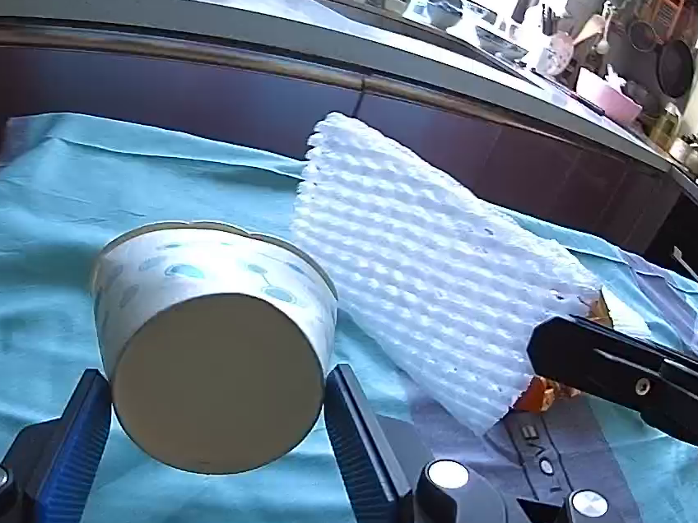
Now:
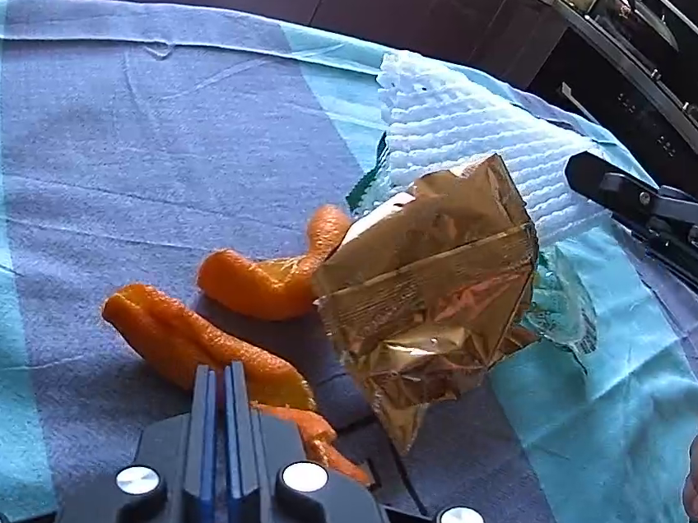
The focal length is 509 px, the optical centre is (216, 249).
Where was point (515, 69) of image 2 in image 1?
[634, 235]
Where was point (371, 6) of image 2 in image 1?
[519, 180]
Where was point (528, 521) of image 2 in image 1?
[613, 481]
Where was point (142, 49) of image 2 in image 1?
hidden
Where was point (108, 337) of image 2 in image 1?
hidden
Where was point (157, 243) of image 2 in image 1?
hidden
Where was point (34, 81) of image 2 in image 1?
hidden
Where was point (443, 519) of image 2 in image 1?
on the gripper
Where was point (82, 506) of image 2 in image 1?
on the gripper
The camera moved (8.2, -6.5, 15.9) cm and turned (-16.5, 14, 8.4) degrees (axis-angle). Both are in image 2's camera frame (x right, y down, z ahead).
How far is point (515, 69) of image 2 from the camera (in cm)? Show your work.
Match in image 1: (634, 235)
Lens distortion: too large to triangulate
Depth ~ 132.2 cm
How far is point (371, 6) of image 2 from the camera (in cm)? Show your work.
Match in image 1: (519, 180)
Lens distortion: too large to triangulate
Depth ~ 77.6 cm
